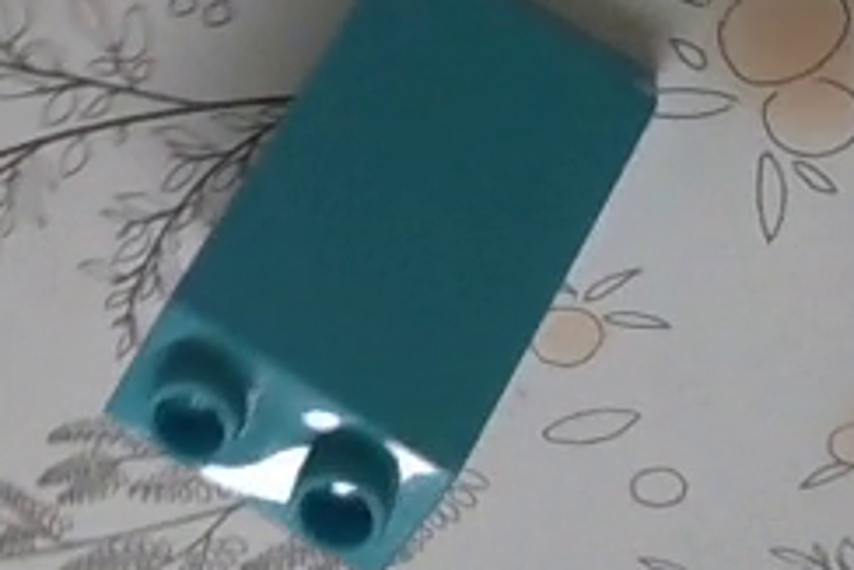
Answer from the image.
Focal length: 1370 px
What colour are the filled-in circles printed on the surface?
They are a pale peach or orange colour.
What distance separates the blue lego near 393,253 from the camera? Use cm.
About 13.1 cm.
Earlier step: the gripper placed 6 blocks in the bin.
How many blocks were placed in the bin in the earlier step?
6 blocks were placed in the bin.
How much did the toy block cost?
I can't tell its price from the photo.
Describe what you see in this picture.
A teal toy building block with two hollow round studs at one end lies on a pale surface printed with branches, leaves and circles.
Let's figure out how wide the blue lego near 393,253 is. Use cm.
roughly 3.2 cm
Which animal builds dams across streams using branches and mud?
The beaver builds dams like that.
